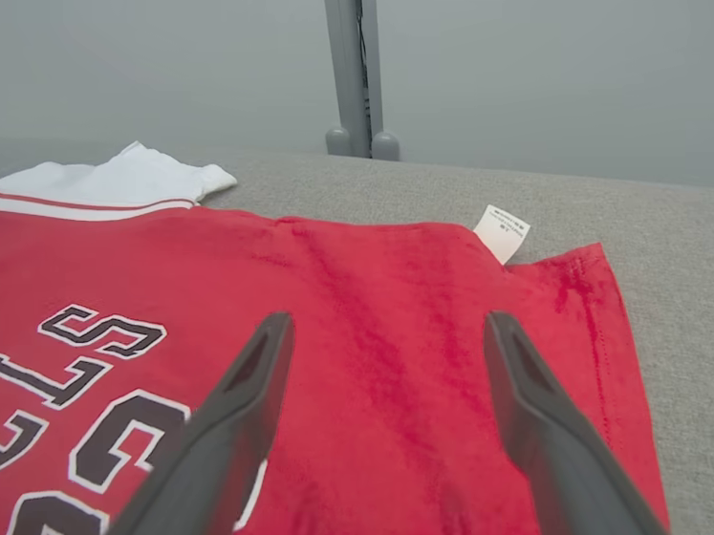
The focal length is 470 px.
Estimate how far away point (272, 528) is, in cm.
15.7
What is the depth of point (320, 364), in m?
0.205
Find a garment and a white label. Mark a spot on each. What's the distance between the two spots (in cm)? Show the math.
Garment: at (75, 303), depth: about 24.2 cm
White label: at (500, 228), depth: about 24.0 cm
Offset across the image: about 22.1 cm
Depth offset = 24.2 - 24.0 = 0.2 cm
Straight-line distance = sqrt(offset across the image^2 + depth offset^2) = sqrt(22.1^2 + 0.2^2) = 22.1 cm
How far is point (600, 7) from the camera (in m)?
0.496
